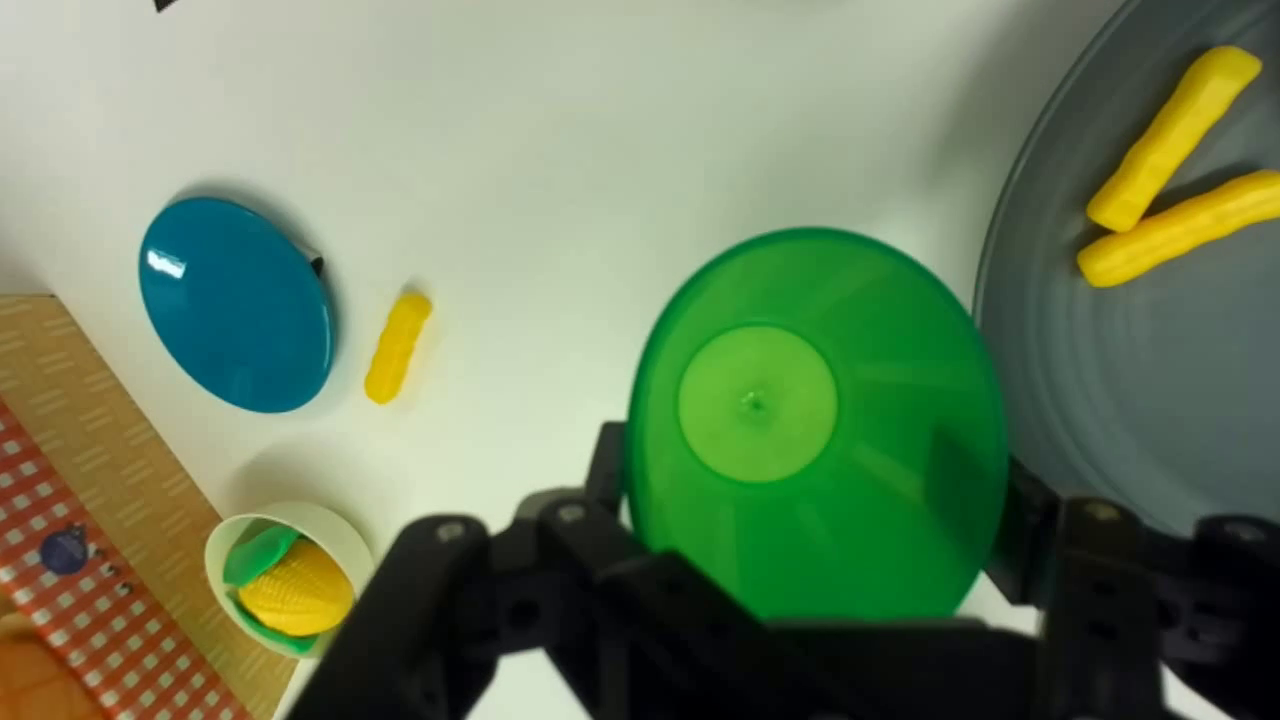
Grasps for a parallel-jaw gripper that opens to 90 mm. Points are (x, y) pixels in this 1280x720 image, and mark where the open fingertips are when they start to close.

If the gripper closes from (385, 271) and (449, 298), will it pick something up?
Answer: No

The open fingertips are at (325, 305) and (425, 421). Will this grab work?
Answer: No

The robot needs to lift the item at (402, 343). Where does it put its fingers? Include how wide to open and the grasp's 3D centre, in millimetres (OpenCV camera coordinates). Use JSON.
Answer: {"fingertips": [[365, 326], [437, 368]], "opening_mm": 35, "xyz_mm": [-102, -6, 308]}

